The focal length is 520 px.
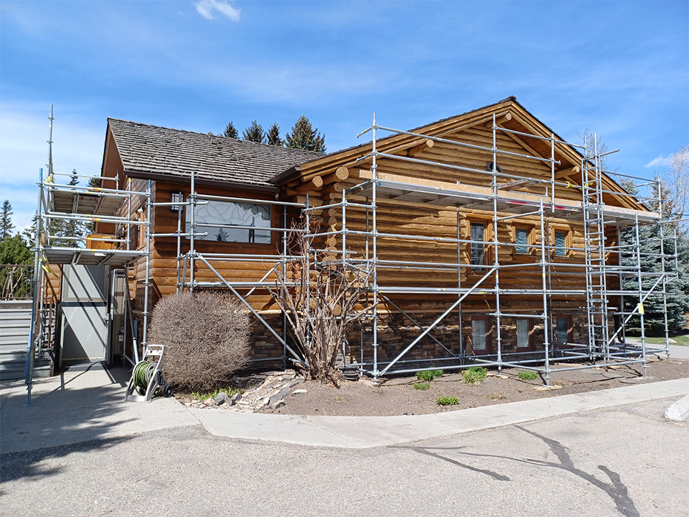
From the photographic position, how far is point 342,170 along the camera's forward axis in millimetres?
12211

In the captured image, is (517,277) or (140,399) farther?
(517,277)

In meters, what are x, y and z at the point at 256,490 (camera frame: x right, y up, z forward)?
(-0.88, -2.31, 5.23)

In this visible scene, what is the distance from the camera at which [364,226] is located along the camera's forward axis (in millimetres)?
13094

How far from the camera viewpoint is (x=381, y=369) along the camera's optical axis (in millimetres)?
12422

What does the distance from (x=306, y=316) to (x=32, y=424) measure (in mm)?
5144

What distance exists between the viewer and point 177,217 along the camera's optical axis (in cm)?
1212

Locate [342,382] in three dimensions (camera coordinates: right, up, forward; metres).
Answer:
(-0.05, -2.47, 10.45)

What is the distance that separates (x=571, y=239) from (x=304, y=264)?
30.8ft

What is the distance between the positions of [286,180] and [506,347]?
7892 millimetres

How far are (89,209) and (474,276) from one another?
38.4 feet

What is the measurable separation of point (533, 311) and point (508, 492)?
1093cm

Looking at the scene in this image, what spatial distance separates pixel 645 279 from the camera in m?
24.3

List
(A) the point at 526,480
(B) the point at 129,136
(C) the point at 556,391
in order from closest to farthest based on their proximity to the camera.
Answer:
1. (A) the point at 526,480
2. (C) the point at 556,391
3. (B) the point at 129,136

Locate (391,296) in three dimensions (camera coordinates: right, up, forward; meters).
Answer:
(1.16, -0.94, 12.91)

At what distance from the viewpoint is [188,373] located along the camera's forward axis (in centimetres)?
927

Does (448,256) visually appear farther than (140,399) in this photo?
Yes

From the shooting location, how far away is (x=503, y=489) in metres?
5.37

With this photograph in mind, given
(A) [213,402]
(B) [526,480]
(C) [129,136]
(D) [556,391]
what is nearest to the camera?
(B) [526,480]

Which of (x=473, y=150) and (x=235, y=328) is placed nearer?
(x=235, y=328)

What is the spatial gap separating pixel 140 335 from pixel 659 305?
2266 centimetres

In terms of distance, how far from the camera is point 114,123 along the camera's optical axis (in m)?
14.9

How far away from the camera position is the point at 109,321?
1476 cm
